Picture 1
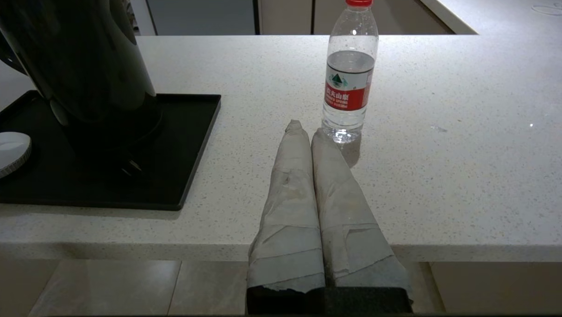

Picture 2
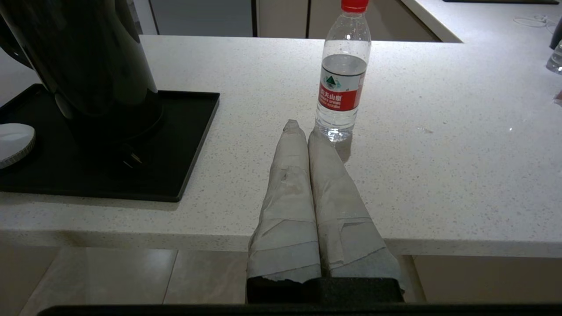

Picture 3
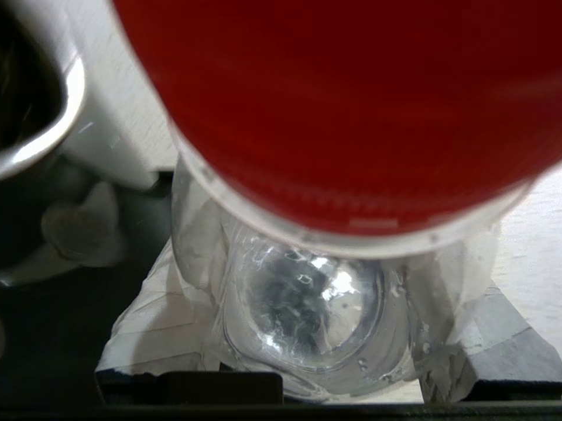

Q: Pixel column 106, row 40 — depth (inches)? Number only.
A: 13.7
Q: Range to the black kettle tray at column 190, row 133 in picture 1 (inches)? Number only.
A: 18.3
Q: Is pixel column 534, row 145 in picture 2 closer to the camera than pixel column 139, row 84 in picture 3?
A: No
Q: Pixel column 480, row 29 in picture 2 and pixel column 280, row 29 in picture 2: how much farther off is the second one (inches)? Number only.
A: 37.7
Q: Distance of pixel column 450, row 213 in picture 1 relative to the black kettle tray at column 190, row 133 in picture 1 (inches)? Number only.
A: 14.9
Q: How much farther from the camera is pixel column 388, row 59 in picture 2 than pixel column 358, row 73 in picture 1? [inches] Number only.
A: 11.3
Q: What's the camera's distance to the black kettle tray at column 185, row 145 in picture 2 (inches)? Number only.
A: 17.1
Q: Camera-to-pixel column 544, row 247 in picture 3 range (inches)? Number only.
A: 11.8
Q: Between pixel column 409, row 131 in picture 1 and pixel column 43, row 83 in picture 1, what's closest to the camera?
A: pixel column 43, row 83 in picture 1
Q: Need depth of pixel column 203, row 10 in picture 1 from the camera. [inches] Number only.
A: 66.4
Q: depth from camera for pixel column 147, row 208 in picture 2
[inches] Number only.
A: 14.1
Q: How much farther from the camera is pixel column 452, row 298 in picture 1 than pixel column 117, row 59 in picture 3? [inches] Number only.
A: 25.0
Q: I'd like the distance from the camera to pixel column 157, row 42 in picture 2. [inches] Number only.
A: 27.5
